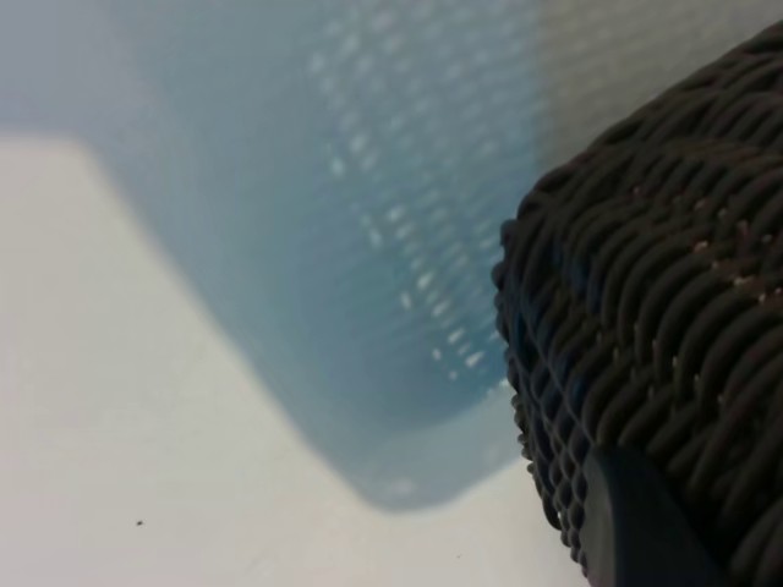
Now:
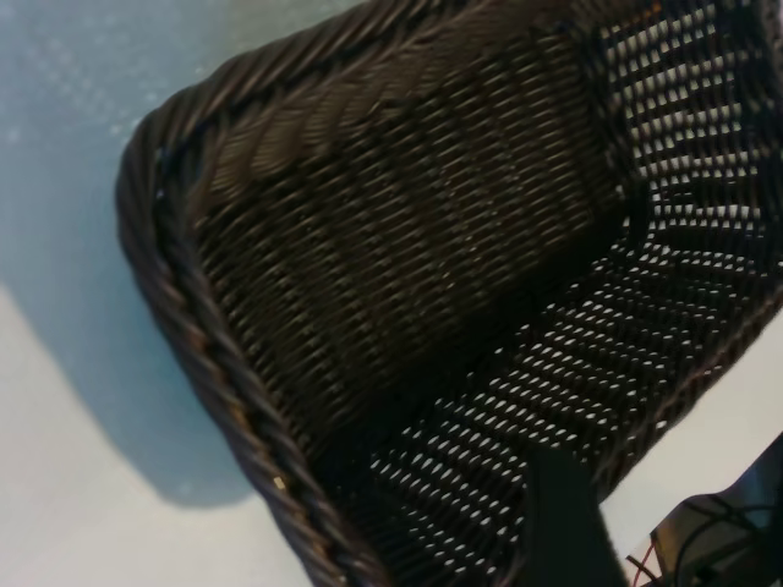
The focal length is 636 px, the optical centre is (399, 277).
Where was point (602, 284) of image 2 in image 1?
out of view
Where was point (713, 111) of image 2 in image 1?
out of view
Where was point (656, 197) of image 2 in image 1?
out of view
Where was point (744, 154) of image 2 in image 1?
out of view
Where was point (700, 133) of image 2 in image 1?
out of view
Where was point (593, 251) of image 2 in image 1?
out of view
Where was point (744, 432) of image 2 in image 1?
out of view
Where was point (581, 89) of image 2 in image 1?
out of view
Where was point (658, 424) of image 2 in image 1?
out of view
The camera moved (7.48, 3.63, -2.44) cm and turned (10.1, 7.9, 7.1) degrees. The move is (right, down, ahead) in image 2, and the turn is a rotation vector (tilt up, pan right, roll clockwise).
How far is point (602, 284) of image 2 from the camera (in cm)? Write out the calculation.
Same point in image 1: out of view, so can't triangulate
Estimated depth: about 31.1 cm
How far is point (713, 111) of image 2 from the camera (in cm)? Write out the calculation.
Same point in image 1: out of view, so can't triangulate
Estimated depth: about 28.7 cm
